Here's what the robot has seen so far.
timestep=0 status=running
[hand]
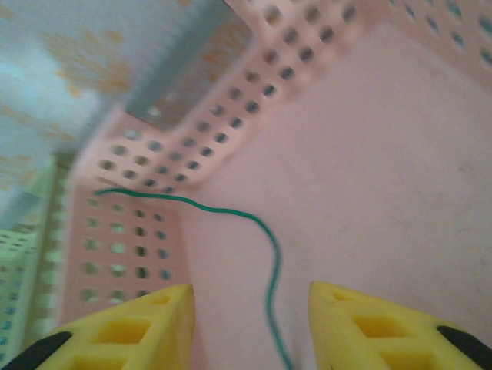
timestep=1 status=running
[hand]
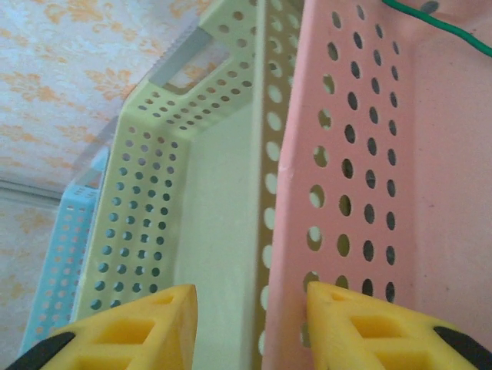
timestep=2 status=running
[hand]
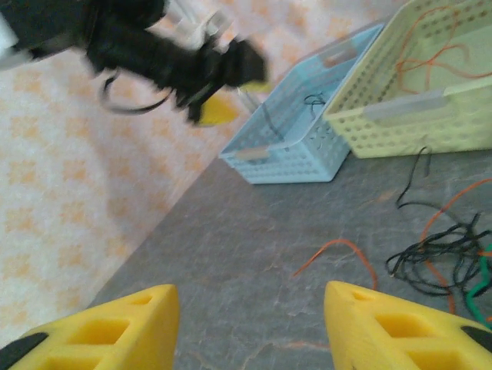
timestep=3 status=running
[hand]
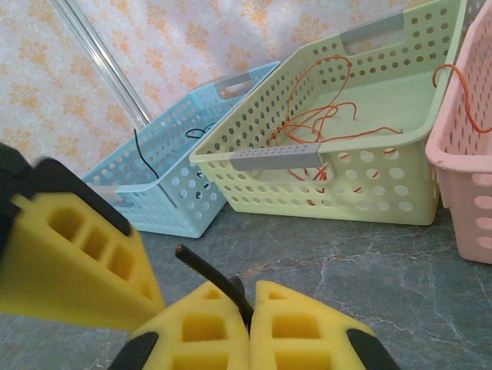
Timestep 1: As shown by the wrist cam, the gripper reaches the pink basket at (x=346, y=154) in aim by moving up.
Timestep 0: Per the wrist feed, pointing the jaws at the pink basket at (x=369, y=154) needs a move up.
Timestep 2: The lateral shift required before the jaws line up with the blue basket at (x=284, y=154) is 4.8 centimeters right.
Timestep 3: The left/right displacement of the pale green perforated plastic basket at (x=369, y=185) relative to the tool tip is 8.2 centimeters right.
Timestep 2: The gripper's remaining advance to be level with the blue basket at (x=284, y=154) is 31.5 centimeters.
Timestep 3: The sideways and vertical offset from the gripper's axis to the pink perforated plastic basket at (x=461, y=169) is 9.2 centimeters right and 2.1 centimeters up.
